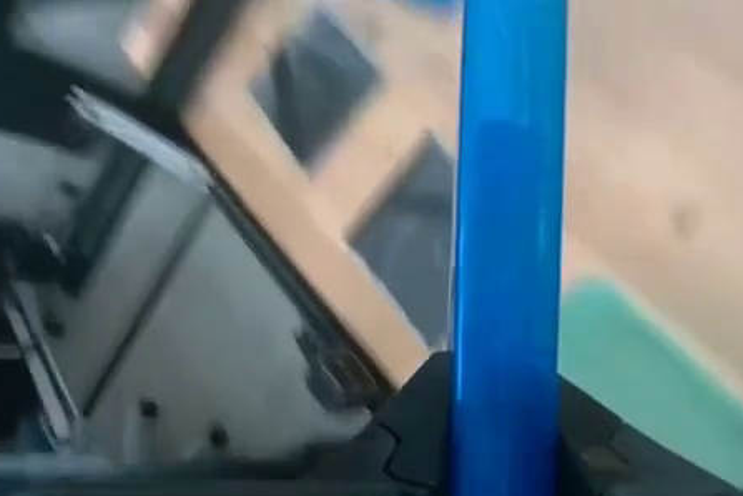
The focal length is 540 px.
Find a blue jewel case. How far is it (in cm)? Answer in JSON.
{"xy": [511, 250], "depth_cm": 7.3}
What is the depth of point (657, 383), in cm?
35.9
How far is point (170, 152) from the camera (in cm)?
60.3
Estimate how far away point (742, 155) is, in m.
0.34
